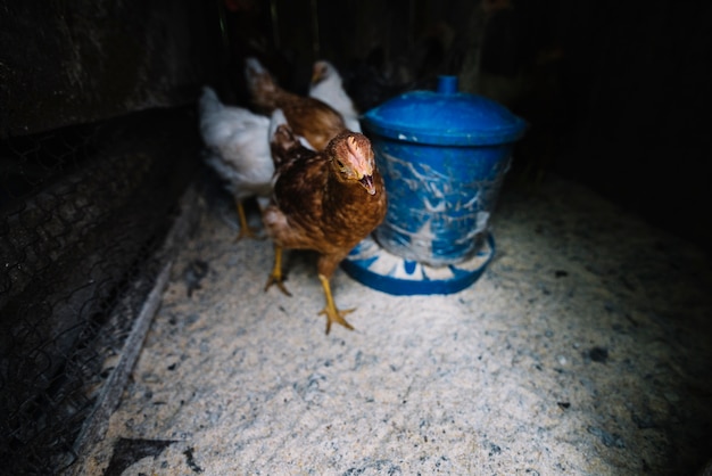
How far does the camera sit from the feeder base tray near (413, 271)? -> 83.4 centimetres
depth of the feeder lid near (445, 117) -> 71.1 centimetres
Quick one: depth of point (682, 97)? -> 96.7 centimetres
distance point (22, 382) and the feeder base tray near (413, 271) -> 61.0 centimetres
